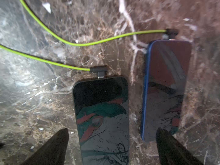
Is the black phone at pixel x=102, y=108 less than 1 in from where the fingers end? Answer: no
